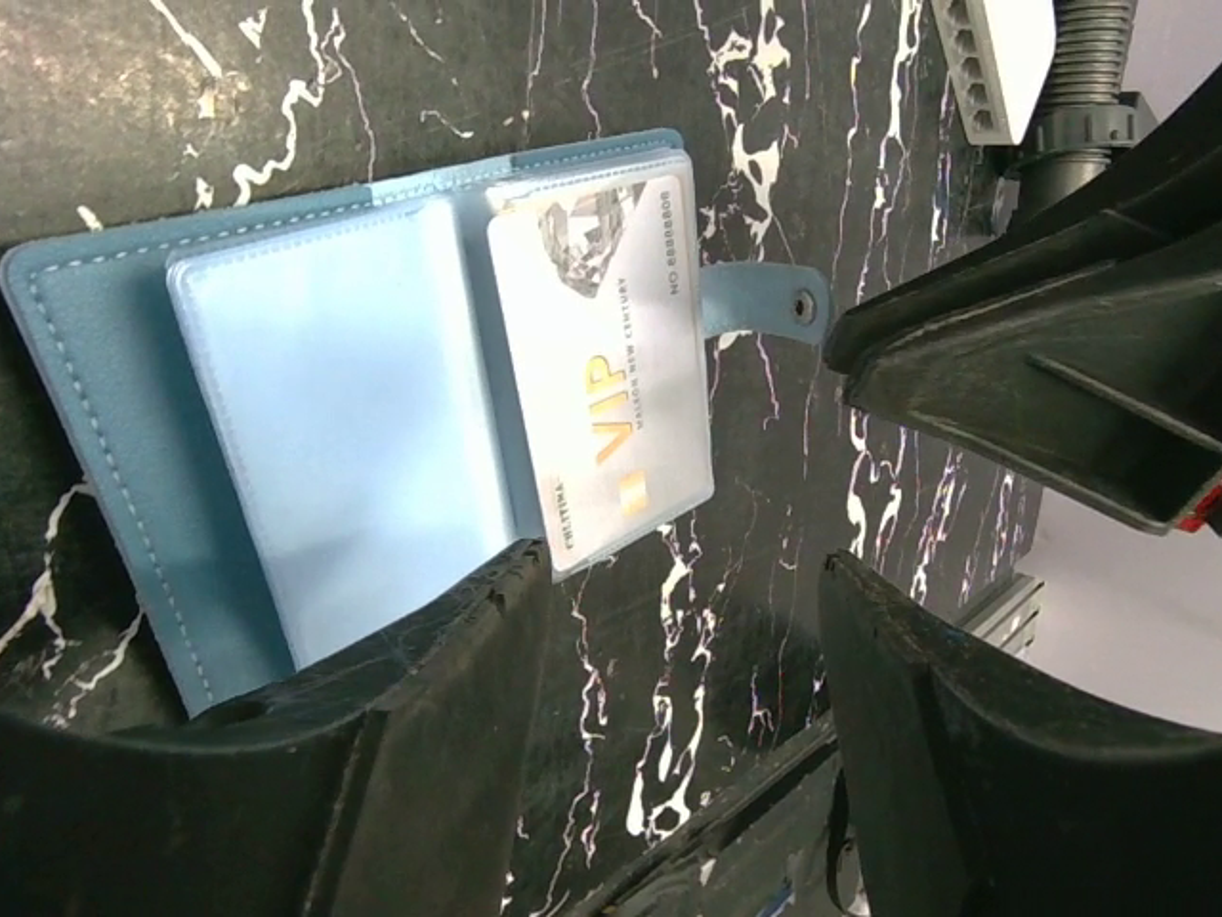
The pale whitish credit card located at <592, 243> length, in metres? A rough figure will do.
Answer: Measured end to end, the pale whitish credit card located at <592, 243> is approximately 0.09 m.
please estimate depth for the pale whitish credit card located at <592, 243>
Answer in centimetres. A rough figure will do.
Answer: From where the picture was taken, the pale whitish credit card located at <592, 243> is about 18 cm away.
